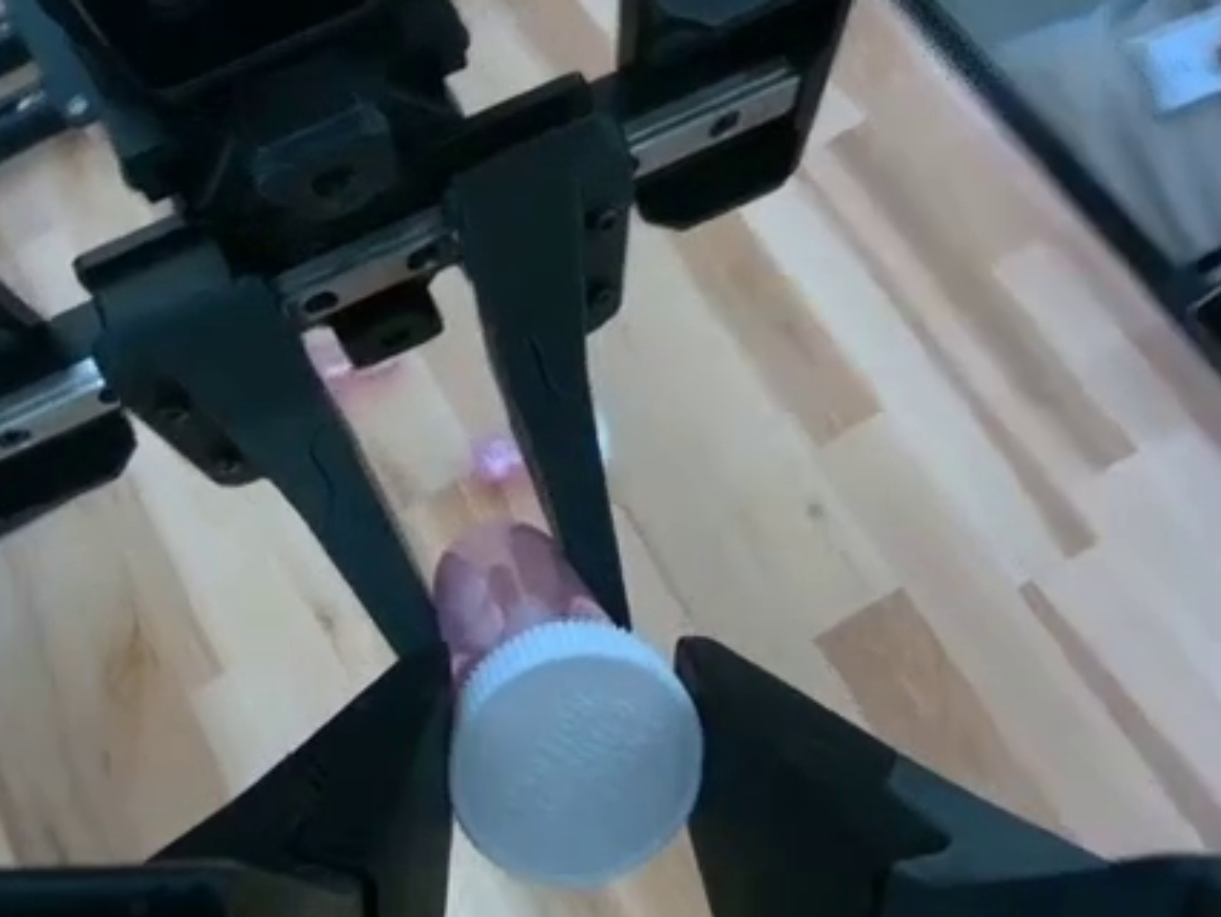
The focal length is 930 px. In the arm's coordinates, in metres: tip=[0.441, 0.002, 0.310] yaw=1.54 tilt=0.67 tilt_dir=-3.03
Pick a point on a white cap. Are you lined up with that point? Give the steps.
White cap: at (574, 740)
Where the gripper would land if it went straight down: (560, 686)
Error right in the image ≈ 0.001 m
Error up in the image ≈ -0.008 m
Image right, in the arm's axes = (cos(yaw), sin(yaw)) = (cos(1.54), sin(1.54)) = (0.031, 1.000)
Image up, in the arm's axes = (-sin(yaw), cos(yaw)) = (-1.000, 0.031)
Move = error right × image right + error up × image up = 0.001 × (0.031, 1.000) + (-0.008) × (-1.000, 0.031) = (0.008, 0.001) m
New position = tip + move = (0.441, 0.002) + (0.008, 0.001) = (0.449, 0.003) m
Distance to move = √(0.008² + 0.001²) = 0.008 m
Lined up (within 0.02 m)? 0.008 < 0.02, so yes
